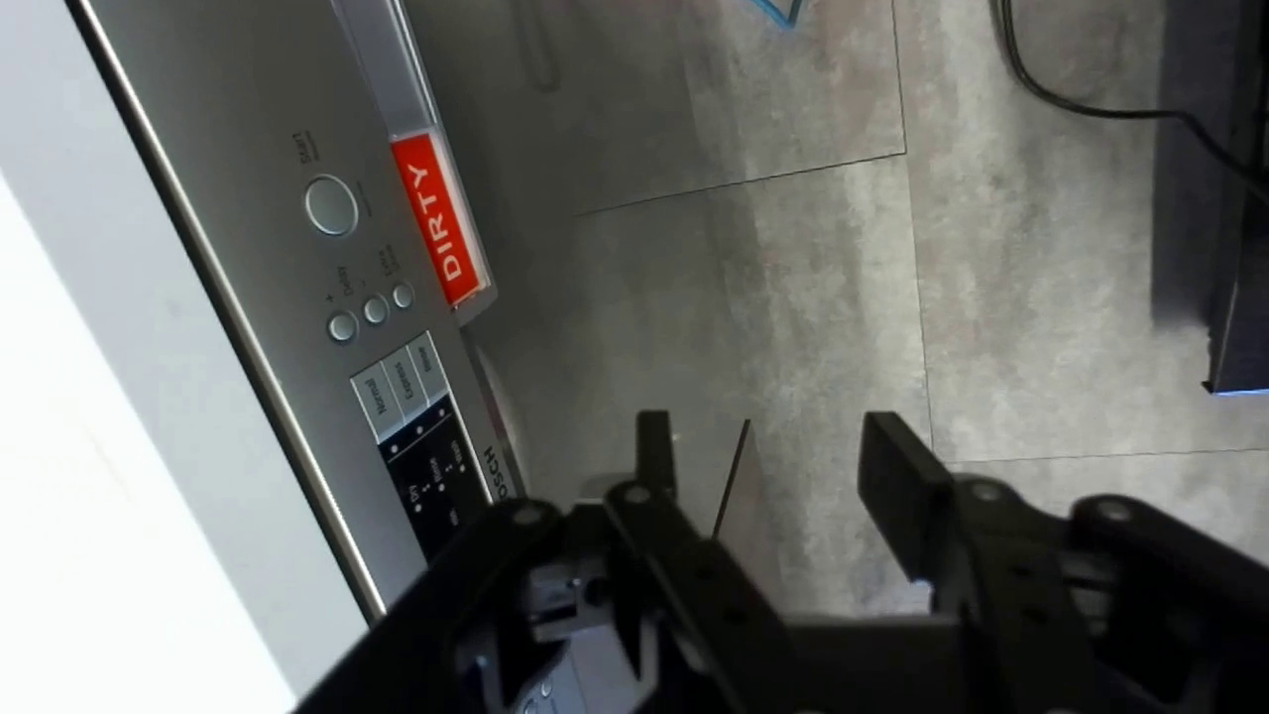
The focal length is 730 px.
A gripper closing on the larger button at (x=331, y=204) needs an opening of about 1.9 cm.
